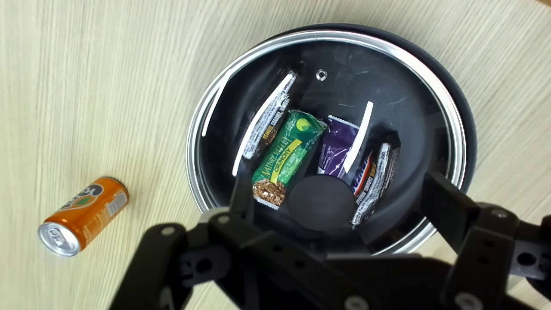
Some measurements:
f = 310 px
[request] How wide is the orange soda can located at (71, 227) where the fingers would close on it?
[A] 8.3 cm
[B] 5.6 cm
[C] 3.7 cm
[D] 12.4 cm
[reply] B
